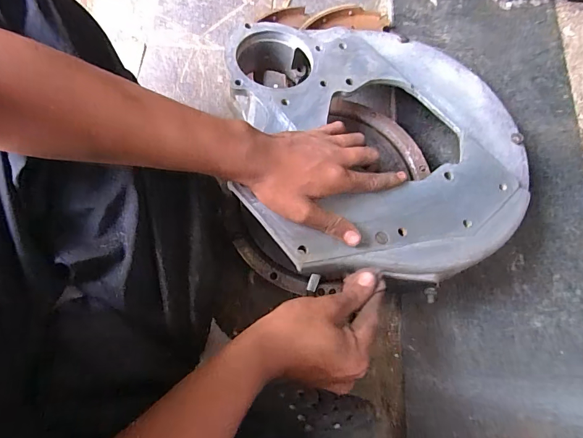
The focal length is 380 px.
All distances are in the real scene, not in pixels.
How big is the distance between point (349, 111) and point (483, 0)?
37.2cm

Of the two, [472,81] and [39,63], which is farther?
[472,81]

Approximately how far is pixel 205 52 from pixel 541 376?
0.675 metres

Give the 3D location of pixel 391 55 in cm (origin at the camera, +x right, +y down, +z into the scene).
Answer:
(13.6, -22.0, 51.7)

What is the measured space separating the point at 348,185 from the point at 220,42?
1.338 feet

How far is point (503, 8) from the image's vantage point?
2.197 ft

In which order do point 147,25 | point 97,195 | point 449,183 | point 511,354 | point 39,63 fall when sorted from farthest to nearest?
point 147,25, point 511,354, point 449,183, point 97,195, point 39,63

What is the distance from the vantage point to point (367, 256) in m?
0.385

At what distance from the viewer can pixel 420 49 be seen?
532 mm

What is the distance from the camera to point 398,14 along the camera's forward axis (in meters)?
0.653

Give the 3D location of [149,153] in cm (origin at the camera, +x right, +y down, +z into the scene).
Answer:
(-12.0, -5.5, 31.6)

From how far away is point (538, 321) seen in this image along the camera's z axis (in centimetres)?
51.1

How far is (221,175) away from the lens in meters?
0.352

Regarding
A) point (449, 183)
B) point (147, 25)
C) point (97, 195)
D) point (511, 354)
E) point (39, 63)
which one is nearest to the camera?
point (39, 63)

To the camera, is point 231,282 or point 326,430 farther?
point 231,282

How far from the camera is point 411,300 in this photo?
0.507 metres

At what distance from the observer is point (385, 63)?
1.669ft

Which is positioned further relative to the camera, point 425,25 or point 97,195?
point 425,25

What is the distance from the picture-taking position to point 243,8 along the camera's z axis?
2.169ft

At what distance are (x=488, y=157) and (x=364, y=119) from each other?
16.3 cm

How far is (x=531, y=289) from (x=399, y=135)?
274 millimetres

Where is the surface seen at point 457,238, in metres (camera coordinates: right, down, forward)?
(0.177, 0.021, 0.411)

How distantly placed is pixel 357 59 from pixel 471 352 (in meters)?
0.405
